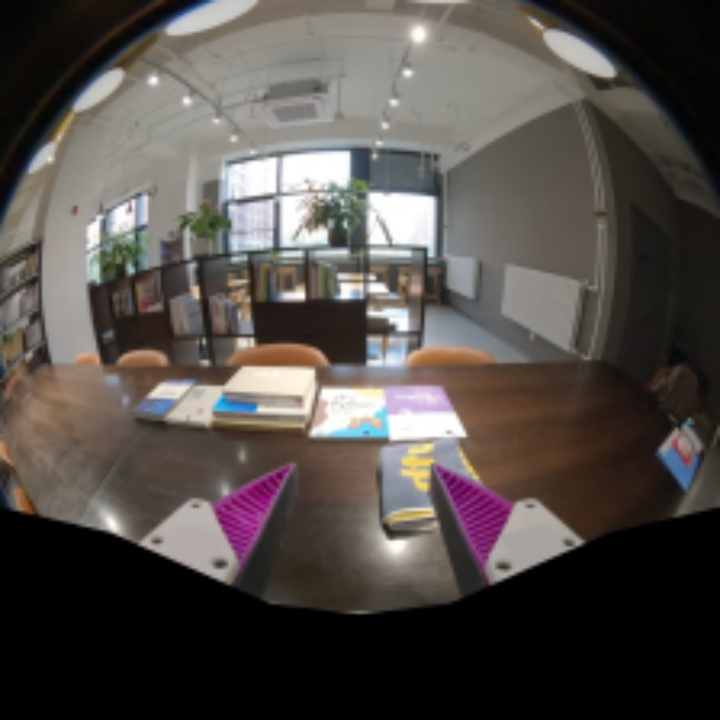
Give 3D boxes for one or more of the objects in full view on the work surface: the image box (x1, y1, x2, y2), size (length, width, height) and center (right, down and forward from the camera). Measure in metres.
1. black and yellow book: [379, 437, 479, 534]; [0.200, 0.162, 0.056]; [0.134, 0.231, 0.467] m

